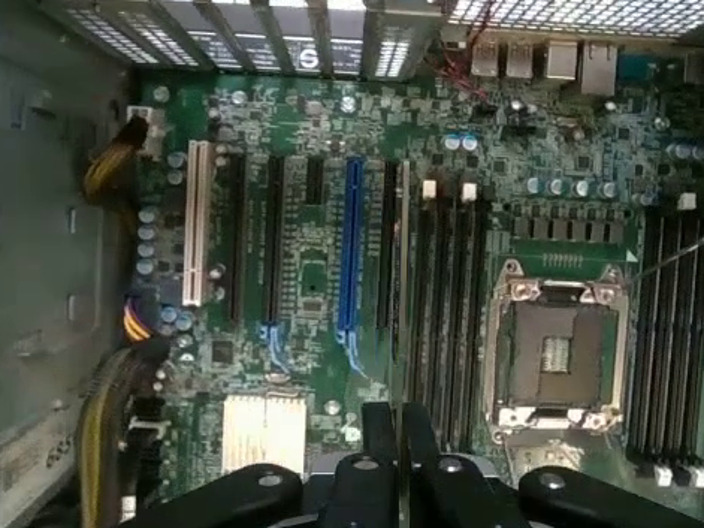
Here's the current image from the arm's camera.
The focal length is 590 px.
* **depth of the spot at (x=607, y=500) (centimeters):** 9.5
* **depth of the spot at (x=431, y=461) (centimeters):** 11.3
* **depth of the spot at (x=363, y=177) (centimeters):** 31.5
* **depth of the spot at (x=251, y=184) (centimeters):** 31.6
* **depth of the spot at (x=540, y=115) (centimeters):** 31.5
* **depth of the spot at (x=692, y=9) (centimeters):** 23.7
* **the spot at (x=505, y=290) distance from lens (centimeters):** 32.1
